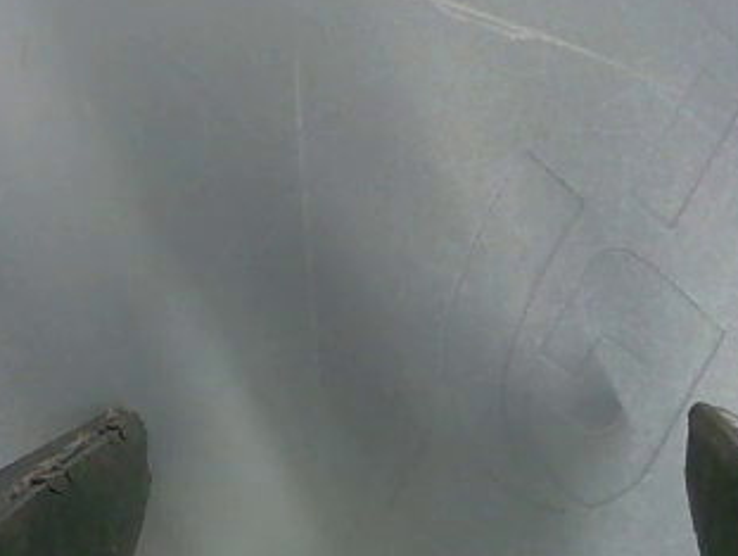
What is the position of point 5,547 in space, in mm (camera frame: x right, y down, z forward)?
(-40, 29, 101)

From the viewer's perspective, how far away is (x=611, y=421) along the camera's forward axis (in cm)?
16.3

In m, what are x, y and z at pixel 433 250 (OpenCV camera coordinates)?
(0.011, -0.005, 0.158)

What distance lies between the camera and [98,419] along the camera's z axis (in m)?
0.143

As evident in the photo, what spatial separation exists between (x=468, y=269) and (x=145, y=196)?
0.179ft

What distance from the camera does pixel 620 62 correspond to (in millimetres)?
160

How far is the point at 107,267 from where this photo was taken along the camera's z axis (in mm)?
152

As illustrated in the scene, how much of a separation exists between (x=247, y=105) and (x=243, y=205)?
0.053 feet

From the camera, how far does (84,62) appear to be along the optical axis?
5.89 inches

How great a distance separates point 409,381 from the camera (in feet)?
0.519

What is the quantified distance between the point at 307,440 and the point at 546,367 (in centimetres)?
4.3

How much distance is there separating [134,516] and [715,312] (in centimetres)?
10.6

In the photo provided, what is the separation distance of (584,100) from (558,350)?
0.043 metres

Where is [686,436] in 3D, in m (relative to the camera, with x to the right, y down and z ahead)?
(0.055, 0.028, 0.158)

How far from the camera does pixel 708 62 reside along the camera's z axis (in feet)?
0.530

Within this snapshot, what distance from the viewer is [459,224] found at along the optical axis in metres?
0.158

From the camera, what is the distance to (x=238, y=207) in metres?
0.153

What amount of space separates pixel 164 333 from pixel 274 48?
0.050 metres
